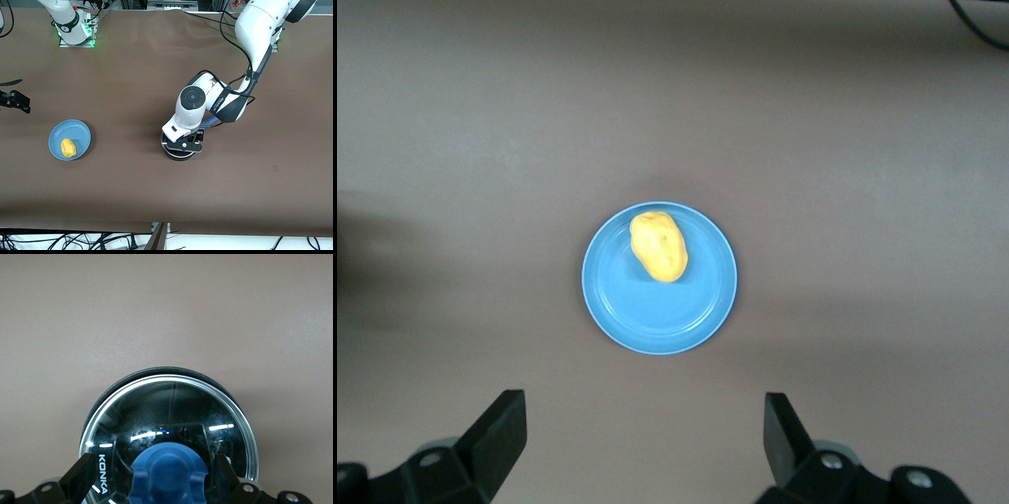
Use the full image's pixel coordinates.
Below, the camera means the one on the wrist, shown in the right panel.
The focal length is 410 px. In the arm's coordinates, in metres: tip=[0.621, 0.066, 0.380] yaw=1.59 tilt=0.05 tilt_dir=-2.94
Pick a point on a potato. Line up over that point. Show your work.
Potato: pixel (658, 246)
Where the gripper would land: (666, 283)
Gap right in the picture: about -0.010 m
Gap up in the picture: about 0.046 m
Picture right, in the arm's axes = (cos(yaw), sin(yaw)) = (cos(1.59), sin(1.59)) = (-0.019, 1.000)
Picture up, in the arm's axes = (-sin(yaw), cos(yaw)) = (-1.000, -0.019)
Move = gap right * picture right + gap up * picture up = -0.010 * (-0.019, 1.000) + 0.046 * (-1.000, -0.019) = (-0.046, -0.011) m
New position = tip + move = (0.621, 0.066) + (-0.046, -0.011) = (0.575, 0.055) m
Distance to move = sqrt((-0.046)^2 + (-0.011)^2) = 0.047 m
Lined up to begin with (within 0.02 m)? 0.047 >= 0.02, so no
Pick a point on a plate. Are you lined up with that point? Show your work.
Plate: pixel (673, 314)
Where the gripper would land: (666, 283)
Gap right in the picture: about 0.008 m
Gap up in the picture: about -0.047 m
Picture right, in the arm's axes = (cos(yaw), sin(yaw)) = (cos(1.59), sin(1.59)) = (-0.019, 1.000)
Picture up, in the arm's axes = (-sin(yaw), cos(yaw)) = (-1.000, -0.019)
Move = gap right * picture right + gap up * picture up = 0.008 * (-0.019, 1.000) + (-0.047) * (-1.000, -0.019) = (0.047, 0.009) m
New position = tip + move = (0.621, 0.066) + (0.047, 0.009) = (0.668, 0.075) m
Distance to move = sqrt(0.047^2 + 0.009^2) = 0.048 m
Lined up (within 0.02 m)? 0.048 >= 0.02, so no
